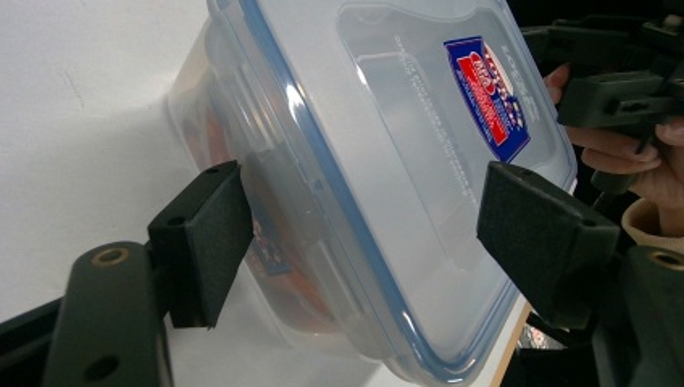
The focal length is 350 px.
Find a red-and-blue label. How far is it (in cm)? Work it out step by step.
Position in the image: (492, 102)
Opposite edges: (463, 39), (516, 153)
Size in pixels = √((516 − 463)² + (153 − 39)²) = 126 px
Actual size ≈ 5.2 cm
Distance from the camera = focal length × actual size / size in pixels = 350 × 5.2 / 126 = 14.4 cm
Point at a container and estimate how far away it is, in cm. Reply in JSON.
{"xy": [376, 286], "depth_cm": 7.8}
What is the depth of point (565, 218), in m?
0.071
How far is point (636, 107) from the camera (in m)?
0.163
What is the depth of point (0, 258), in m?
0.088
